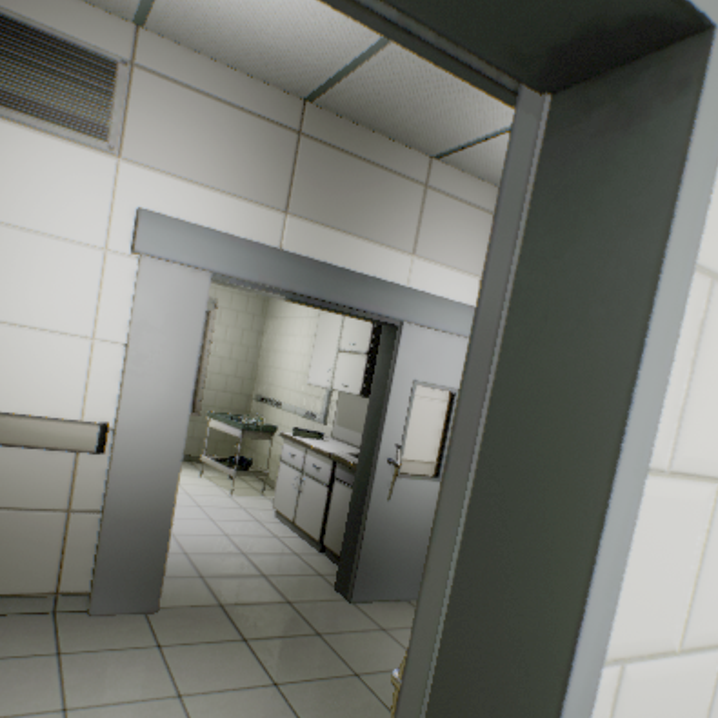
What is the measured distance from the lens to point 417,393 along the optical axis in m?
4.44

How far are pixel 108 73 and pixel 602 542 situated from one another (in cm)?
355

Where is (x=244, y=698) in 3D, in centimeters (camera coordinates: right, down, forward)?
(-57, 169, 269)

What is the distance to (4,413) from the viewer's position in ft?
10.1

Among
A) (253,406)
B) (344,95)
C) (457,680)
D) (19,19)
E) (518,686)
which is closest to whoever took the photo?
(518,686)

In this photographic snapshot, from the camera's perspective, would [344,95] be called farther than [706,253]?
Yes

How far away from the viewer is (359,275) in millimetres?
4028

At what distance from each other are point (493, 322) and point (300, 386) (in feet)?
22.2

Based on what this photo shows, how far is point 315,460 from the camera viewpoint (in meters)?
5.58

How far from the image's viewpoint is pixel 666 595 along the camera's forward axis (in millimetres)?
744

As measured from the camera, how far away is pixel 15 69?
123 inches

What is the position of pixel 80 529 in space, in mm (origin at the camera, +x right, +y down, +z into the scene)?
(-1631, 1016, 3315)

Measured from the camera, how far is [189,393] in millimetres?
3513

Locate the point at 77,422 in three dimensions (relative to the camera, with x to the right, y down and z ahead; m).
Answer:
(-1.58, 0.37, 3.24)

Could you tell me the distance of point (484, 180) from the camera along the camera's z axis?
180 inches

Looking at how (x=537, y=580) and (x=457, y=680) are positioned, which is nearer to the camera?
(x=537, y=580)

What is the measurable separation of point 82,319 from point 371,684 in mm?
2597

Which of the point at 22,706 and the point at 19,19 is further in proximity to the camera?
the point at 19,19

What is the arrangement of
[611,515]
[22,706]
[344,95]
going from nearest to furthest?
[611,515]
[22,706]
[344,95]

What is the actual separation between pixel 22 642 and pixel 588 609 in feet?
10.6

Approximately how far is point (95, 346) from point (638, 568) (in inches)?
127

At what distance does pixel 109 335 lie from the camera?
3366 mm

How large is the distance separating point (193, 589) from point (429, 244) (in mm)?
3008
